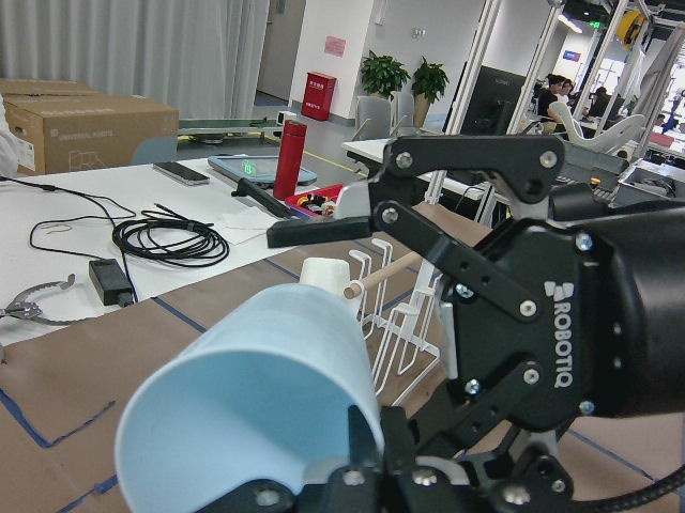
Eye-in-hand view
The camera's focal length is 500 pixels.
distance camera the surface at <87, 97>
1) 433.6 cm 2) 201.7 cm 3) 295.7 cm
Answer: 3) 295.7 cm
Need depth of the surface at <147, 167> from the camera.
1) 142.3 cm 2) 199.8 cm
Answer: 1) 142.3 cm
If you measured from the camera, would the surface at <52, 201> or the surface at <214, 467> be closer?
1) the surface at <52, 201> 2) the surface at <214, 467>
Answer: 2) the surface at <214, 467>
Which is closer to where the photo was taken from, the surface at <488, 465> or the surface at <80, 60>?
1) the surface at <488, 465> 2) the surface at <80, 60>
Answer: 1) the surface at <488, 465>
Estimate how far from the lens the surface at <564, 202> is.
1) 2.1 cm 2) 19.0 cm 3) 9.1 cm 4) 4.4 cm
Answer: 2) 19.0 cm
